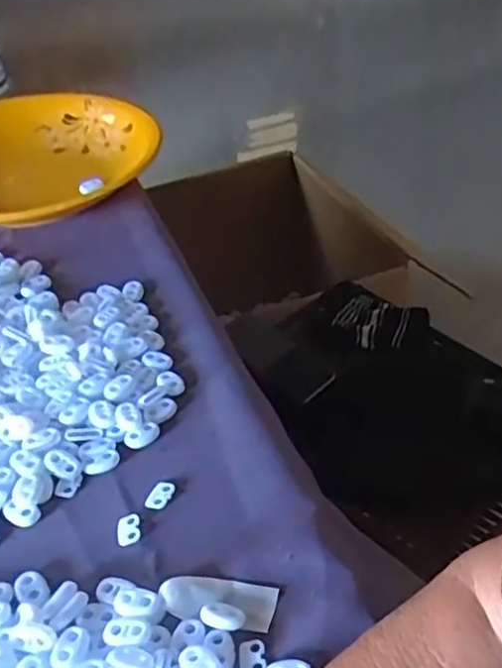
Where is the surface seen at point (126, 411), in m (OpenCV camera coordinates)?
(-0.077, 0.052, 0.441)

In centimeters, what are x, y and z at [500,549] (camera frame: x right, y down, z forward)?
(10.6, 9.2, 26.6)

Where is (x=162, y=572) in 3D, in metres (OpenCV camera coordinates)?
(-0.047, 0.128, 0.354)

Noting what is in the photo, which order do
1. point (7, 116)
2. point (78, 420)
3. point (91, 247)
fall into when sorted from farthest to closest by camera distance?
1. point (7, 116)
2. point (91, 247)
3. point (78, 420)

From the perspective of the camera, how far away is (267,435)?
438 millimetres

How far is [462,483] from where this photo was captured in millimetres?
559

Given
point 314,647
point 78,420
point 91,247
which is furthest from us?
point 91,247

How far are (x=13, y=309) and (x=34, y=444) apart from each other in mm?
138

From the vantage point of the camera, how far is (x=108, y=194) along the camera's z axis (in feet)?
2.085

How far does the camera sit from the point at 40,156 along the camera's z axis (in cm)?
74.8

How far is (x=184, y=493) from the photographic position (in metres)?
0.396

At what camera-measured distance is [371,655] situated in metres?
0.254

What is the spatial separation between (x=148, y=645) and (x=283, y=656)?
6.4 centimetres

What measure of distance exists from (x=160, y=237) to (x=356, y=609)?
0.391m

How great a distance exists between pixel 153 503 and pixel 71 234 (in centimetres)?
31.2

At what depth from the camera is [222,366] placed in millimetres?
483

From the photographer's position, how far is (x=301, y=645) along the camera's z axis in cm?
30.8

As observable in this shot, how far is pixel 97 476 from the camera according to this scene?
41.2 centimetres

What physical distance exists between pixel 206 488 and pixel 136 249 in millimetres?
269

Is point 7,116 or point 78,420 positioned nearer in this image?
point 78,420

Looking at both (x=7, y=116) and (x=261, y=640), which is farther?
(x=7, y=116)

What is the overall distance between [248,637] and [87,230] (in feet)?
1.362
